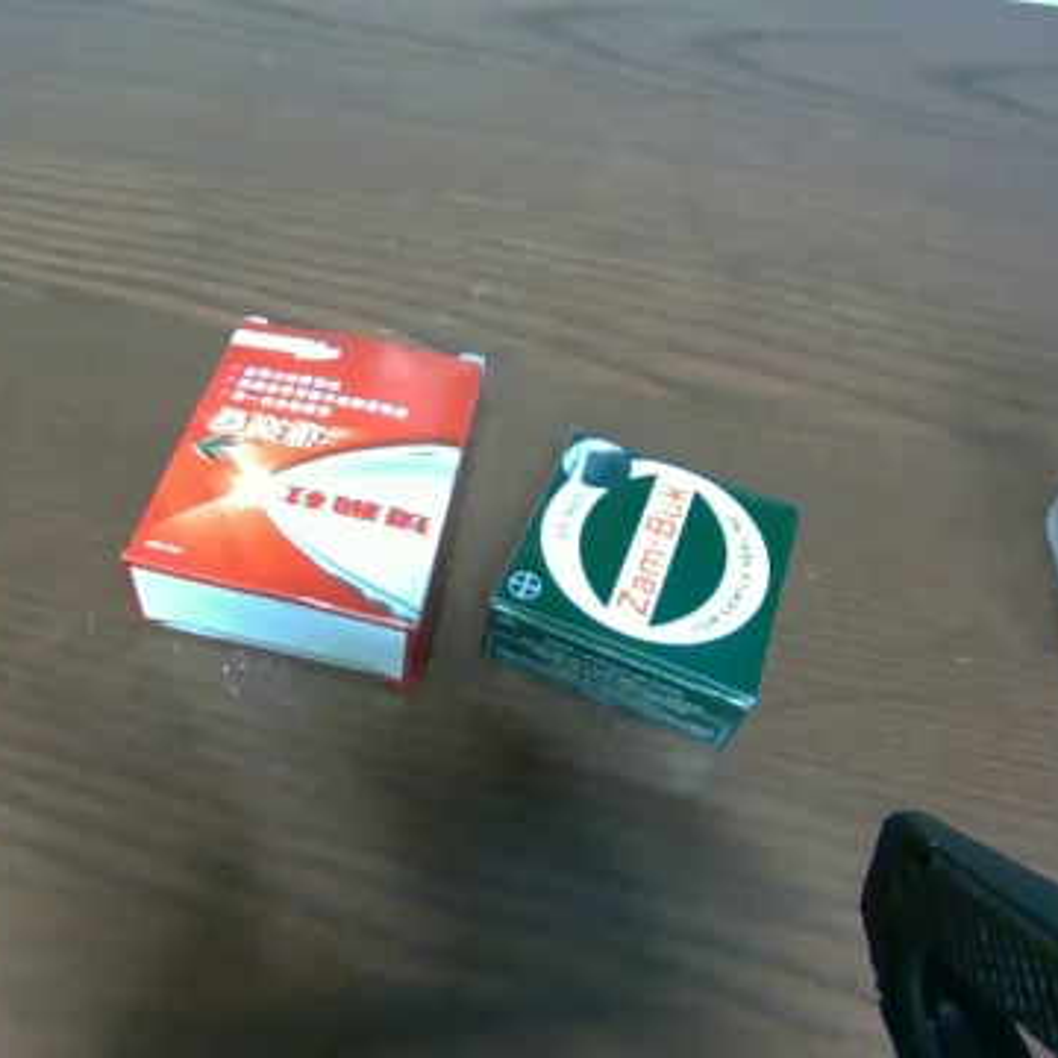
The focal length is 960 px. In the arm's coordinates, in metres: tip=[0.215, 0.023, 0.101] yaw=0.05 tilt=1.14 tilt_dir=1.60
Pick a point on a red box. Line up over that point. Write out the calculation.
Red box: at (304, 509)
Going straight down, the gripper lands: below the picture
Error right in the picture ≈ -0.016 m
Error up in the picture ≈ 0.115 m
Picture right, in the arm's axes = (cos(yaw), sin(yaw)) = (cos(0.05), sin(0.05)) = (0.999, 0.050)
Picture up, in the arm's axes = (-sin(yaw), cos(yaw)) = (-0.050, 0.999)
Move = error right * picture right + error up * picture up = -0.016 * (0.999, 0.050) + 0.115 * (-0.050, 0.999) = (-0.022, 0.114) m
New position = tip + move = (0.215, 0.023) + (-0.022, 0.114) = (0.193, 0.137) m
Distance to move = sqrt((-0.022)^2 + 0.114^2) = 0.116 m
Already lined up (within 0.02 m)? 0.116 >= 0.02, so no
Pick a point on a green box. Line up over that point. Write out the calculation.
Green box: at (642, 583)
Going straight down, the gripper lands: below the picture
Error right in the picture ≈ 0.064 m
Error up in the picture ≈ 0.099 m
Picture right, in the arm's axes = (cos(yaw), sin(yaw)) = (cos(0.05), sin(0.05)) = (0.999, 0.050)
Picture up, in the arm's axes = (-sin(yaw), cos(yaw)) = (-0.050, 0.999)
Move = error right * picture right + error up * picture up = 0.064 * (0.999, 0.050) + 0.099 * (-0.050, 0.999) = (0.059, 0.102) m
New position = tip + move = (0.215, 0.023) + (0.059, 0.102) = (0.274, 0.125) m
Distance to move = sqrt(0.059^2 + 0.102^2) = 0.118 m
Already lined up (within 0.02 m)? 0.118 >= 0.02, so no
